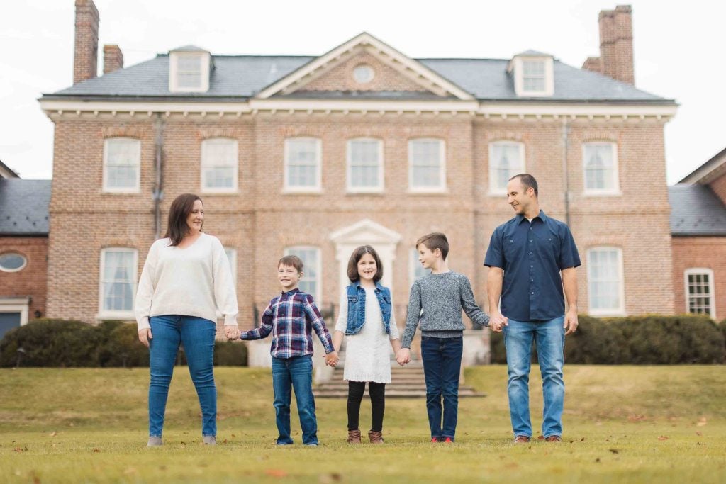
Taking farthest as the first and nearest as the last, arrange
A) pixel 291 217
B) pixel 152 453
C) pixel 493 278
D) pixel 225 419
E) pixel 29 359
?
pixel 291 217 > pixel 29 359 > pixel 225 419 > pixel 493 278 > pixel 152 453

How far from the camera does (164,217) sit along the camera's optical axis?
23406mm

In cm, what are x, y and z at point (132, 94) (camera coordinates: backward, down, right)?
(-2347, -420, -657)

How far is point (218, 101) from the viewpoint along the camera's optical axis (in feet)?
76.5

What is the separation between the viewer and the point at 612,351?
20.5 meters

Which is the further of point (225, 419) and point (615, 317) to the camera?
point (615, 317)

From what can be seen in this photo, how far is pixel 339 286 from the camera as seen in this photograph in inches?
894

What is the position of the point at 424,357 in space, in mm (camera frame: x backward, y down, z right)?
(-7484, 1049, 557)

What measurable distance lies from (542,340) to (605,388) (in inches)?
375

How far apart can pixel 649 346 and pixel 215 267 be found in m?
16.0

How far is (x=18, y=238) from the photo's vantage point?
996 inches

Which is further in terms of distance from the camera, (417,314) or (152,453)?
(417,314)

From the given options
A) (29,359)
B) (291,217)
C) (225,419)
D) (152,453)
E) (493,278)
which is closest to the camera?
(152,453)

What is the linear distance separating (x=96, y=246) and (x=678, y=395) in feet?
51.4

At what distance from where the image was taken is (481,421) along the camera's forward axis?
1410cm

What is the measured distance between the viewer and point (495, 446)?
6410mm

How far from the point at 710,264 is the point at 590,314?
5181 mm

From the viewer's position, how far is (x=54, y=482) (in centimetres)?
457

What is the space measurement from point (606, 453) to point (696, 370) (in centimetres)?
1268

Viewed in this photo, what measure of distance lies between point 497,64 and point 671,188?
7866 mm

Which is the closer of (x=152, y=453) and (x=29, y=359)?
(x=152, y=453)

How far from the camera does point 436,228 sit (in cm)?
2303

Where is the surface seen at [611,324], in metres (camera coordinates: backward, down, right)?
(-20.77, 2.09, 6.26)
